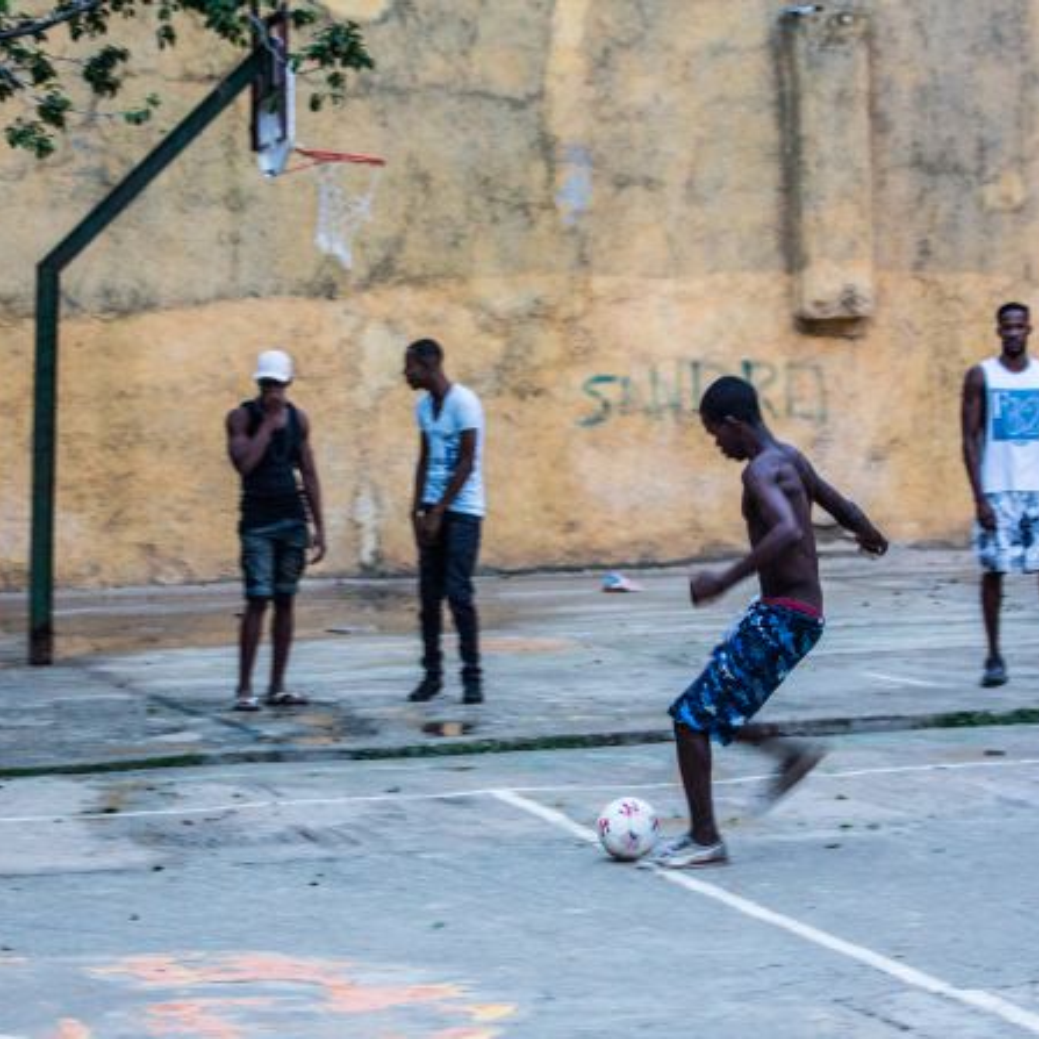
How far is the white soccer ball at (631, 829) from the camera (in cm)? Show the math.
Endpoints: (627, 796), (627, 861)
True span ≈ 21.7 cm
Span in the image = 861 − 796 = 65 px
Focal length ≈ 2290 px
Depth = focal length × true span / span in the image = 2290 × 21.7 / 65 = 764.5 cm
